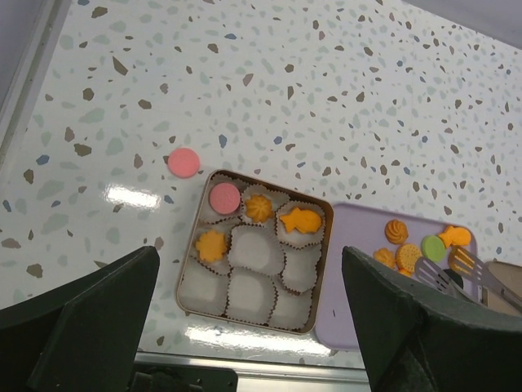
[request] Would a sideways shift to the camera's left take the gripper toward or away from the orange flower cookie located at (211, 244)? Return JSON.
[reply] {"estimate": "toward"}
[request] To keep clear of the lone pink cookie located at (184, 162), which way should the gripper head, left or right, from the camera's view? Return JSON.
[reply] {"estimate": "right"}
